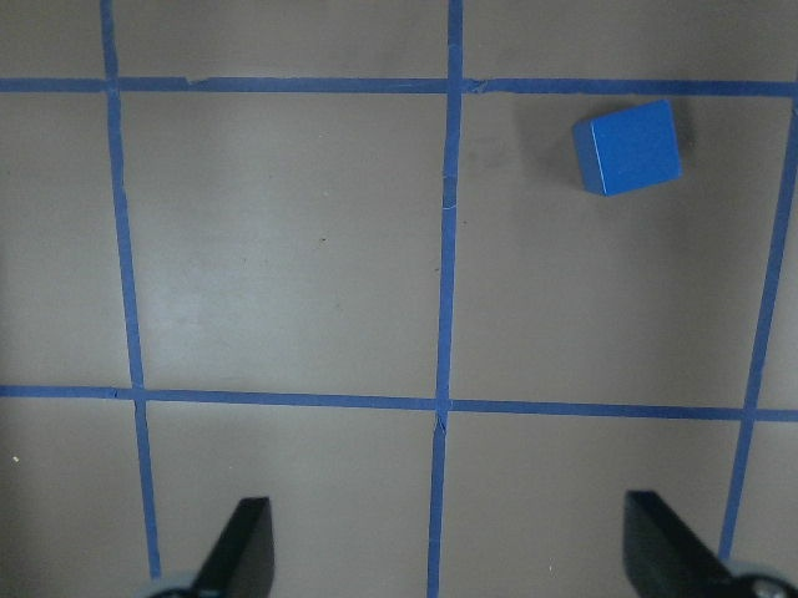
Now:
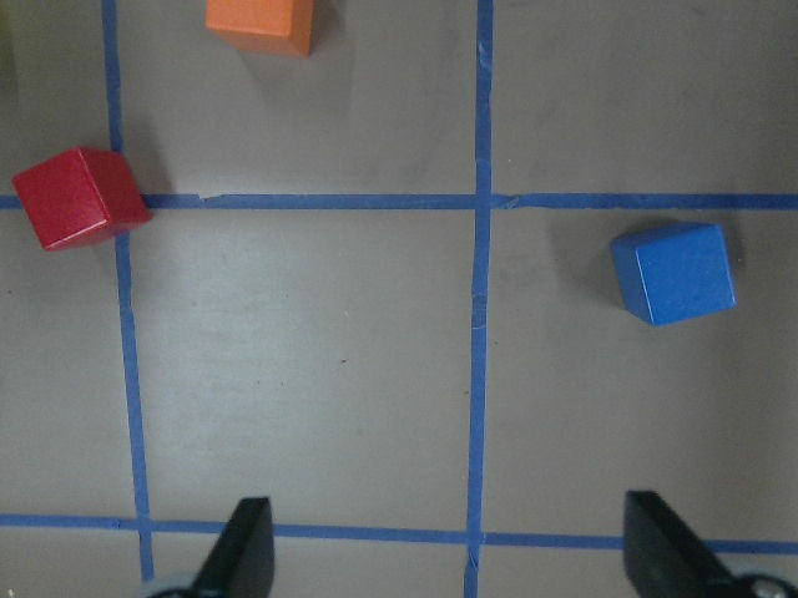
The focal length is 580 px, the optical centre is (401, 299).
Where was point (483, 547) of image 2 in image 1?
[450, 413]
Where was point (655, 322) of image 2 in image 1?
[607, 192]
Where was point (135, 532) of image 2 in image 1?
[130, 401]
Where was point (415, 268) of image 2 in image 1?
[391, 150]
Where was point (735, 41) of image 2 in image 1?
out of view
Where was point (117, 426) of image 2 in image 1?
[113, 301]
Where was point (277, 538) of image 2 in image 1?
[263, 407]
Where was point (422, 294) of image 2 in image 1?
[396, 175]
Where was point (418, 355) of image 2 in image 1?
[393, 234]
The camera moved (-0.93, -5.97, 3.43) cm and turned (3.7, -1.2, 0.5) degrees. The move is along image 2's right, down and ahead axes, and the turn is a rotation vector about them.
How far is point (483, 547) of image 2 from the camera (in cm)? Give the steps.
Same point in image 1: (450, 413)
Lens distortion: small
With the camera's turn undone = (450, 413) rotated by (-3.7, 1.2, -0.5) degrees = (464, 452)
Disparity in y = 452 − 547 = -95 px
Pixels from centre = 452 − 299 = 153 px
Depth = (focal length × move down − pixels from centre × move ahead) ÷ disparity = (580 × (-5.97) − 153 × 3.43) ÷ (-95) = (-3462.6 − 524.79) ÷ (-95) = -3987.39 ÷ (-95) = 42.0 cm
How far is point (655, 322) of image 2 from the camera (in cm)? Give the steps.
Same point in image 1: (607, 192)
Lens distortion: small
With the camera's turn undone = (607, 192) rotated by (-3.7, 1.2, -0.5) degrees = (618, 228)
Disparity in y = 228 − 322 = -94 px
Pixels from centre = 228 − 299 = -71 px
Depth = (focal length × move down − pixels from centre × move ahead) ÷ disparity = (580 × (-5.97) − (-71) × 3.43) ÷ (-94) = (-3462.6 − (-243.53)) ÷ (-94) = -3219.07 ÷ (-94) = 34.2 cm
